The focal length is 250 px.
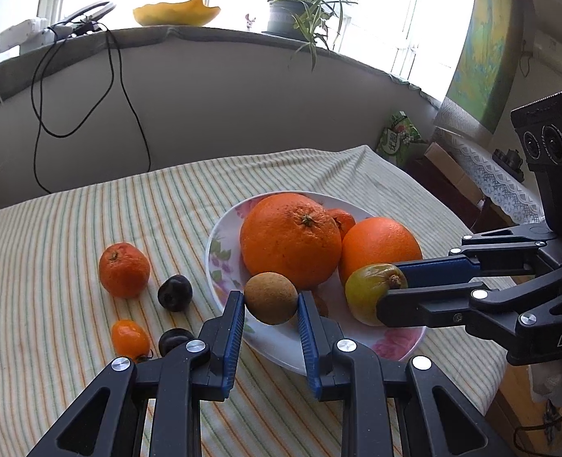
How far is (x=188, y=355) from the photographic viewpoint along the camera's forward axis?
7.0cm

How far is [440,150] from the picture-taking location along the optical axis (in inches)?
26.57

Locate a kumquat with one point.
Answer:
(130, 340)

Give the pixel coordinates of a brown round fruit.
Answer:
[270,297]

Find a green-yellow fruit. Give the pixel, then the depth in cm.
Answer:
(366, 296), 11.5 cm

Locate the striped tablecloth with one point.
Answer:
(51,249)

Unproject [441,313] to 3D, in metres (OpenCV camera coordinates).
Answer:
(0.067, 0.035, 0.084)

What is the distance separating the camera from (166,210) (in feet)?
0.756

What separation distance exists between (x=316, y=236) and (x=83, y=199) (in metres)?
0.249

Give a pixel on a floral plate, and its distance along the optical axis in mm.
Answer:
(216,249), 170 mm

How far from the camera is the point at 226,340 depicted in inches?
3.20

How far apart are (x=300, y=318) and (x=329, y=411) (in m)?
0.077

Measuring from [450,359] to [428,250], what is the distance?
145mm

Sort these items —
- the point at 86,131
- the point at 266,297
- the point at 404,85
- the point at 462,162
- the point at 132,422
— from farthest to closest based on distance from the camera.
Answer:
the point at 462,162, the point at 404,85, the point at 86,131, the point at 266,297, the point at 132,422

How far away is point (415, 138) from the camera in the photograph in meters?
0.732

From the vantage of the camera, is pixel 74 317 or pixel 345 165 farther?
pixel 345 165

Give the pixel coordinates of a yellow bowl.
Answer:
(176, 12)

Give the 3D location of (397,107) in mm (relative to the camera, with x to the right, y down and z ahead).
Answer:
(418, -431, 755)

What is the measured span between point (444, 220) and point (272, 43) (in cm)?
47.1

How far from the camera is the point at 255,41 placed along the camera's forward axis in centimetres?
40.4

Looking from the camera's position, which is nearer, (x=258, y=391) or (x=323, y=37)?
(x=258, y=391)

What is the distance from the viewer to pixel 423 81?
156.0 cm

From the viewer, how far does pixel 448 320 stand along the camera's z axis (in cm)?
8.3
